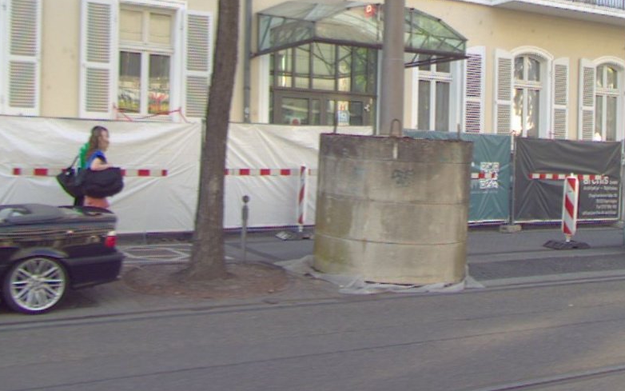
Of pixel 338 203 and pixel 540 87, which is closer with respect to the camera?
pixel 338 203

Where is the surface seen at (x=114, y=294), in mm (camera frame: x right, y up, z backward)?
(-2148, -1033, -8691)

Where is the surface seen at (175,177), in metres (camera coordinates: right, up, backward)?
(-2.27, 0.30, -13.12)

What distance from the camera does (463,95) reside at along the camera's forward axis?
17.0 m

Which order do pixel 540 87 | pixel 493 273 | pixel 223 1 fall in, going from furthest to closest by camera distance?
pixel 540 87 → pixel 493 273 → pixel 223 1

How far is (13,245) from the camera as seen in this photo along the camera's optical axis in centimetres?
783

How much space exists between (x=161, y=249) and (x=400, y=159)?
12.6 ft

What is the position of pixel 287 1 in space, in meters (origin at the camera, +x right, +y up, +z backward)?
(-0.46, 3.53, -14.82)

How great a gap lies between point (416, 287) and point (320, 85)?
6615 millimetres

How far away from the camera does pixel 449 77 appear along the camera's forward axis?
17.0 meters

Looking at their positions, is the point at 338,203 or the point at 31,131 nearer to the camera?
the point at 338,203

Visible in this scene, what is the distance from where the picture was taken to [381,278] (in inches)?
392

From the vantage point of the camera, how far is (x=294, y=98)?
1536 cm

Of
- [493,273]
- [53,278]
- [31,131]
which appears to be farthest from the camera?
[31,131]

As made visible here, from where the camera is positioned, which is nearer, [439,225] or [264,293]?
[264,293]

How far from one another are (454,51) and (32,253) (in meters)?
8.81

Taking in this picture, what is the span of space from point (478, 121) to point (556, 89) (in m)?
2.50

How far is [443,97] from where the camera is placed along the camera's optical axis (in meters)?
17.1

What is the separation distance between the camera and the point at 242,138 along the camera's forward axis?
45.2 ft

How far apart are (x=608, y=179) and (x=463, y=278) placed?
9417 mm

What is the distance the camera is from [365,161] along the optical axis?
10.2 meters

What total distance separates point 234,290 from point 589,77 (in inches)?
508

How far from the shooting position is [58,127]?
12.1 meters
